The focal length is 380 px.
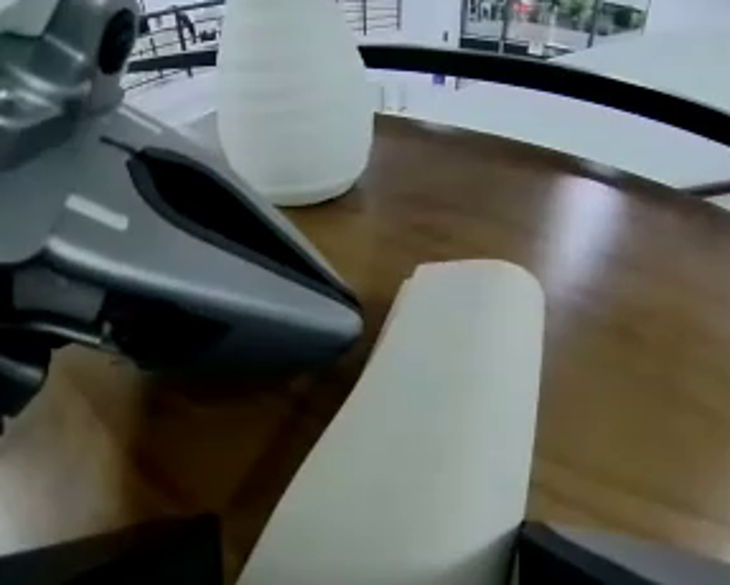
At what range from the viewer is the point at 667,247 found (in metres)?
0.212

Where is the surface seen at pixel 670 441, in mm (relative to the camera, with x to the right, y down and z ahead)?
(119, 54, 118)

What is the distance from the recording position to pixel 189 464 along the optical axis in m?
0.122

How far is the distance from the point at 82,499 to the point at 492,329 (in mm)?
161

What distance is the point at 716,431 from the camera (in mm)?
118

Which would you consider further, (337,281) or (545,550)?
(337,281)

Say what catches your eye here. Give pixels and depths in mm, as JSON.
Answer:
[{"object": "case", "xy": [405, 489], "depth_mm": 82}]

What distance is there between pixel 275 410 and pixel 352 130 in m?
0.170

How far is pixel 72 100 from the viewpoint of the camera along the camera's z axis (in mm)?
69

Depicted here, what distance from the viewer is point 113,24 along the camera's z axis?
7.9 cm

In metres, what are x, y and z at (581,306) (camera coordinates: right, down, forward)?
(0.107, 0.005, 0.176)

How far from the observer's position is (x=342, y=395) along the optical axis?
143mm

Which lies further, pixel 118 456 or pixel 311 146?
pixel 311 146

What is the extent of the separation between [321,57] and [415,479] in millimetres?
215

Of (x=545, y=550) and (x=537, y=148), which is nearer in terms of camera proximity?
(x=545, y=550)

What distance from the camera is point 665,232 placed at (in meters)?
0.225

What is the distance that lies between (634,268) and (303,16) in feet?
0.761

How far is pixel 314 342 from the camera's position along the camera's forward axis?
0.388ft
